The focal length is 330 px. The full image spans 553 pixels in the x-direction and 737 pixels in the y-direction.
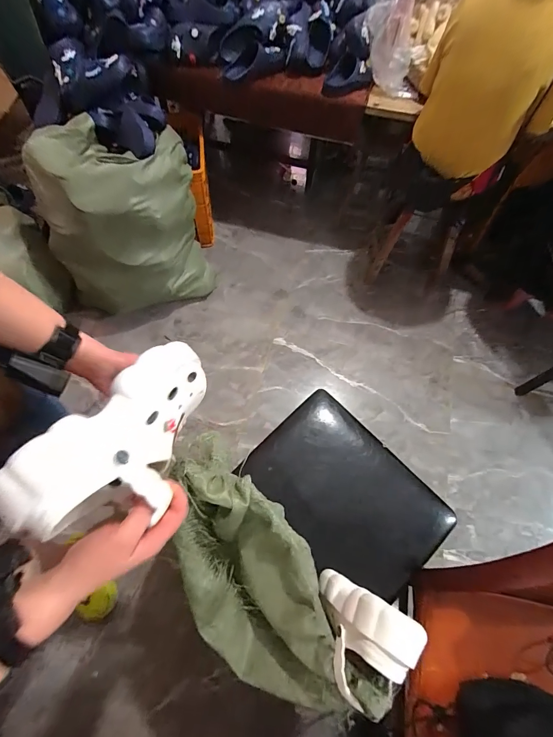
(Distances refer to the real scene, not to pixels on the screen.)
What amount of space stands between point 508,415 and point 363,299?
85.3 centimetres

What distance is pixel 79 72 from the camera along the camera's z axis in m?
1.349

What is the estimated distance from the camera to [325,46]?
1.358m

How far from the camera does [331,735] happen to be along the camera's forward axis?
1057mm

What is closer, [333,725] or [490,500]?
[333,725]

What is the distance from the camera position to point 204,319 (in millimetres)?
1648

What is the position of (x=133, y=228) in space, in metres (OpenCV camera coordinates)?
(-0.517, -0.504, 1.185)

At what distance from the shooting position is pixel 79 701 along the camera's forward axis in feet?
3.286

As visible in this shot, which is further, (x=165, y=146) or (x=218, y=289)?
(x=218, y=289)

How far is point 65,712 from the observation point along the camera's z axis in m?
0.996

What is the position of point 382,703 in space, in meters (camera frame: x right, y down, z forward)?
(0.142, 0.451, 0.441)

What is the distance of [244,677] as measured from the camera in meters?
0.589

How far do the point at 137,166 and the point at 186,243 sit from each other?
364mm

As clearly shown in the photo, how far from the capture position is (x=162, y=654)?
1.050 metres

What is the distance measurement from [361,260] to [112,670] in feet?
6.595

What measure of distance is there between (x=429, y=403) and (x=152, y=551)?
53.88 inches

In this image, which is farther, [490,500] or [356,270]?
[356,270]

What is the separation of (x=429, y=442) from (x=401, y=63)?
4.978 feet

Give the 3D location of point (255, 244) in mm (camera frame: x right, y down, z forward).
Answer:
(-119, -708, 1869)

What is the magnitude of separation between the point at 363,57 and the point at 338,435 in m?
1.534

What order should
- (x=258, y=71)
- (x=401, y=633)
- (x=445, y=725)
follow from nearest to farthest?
1. (x=401, y=633)
2. (x=445, y=725)
3. (x=258, y=71)

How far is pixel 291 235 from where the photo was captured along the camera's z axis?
6.730 feet

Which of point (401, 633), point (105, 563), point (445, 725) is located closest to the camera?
point (105, 563)
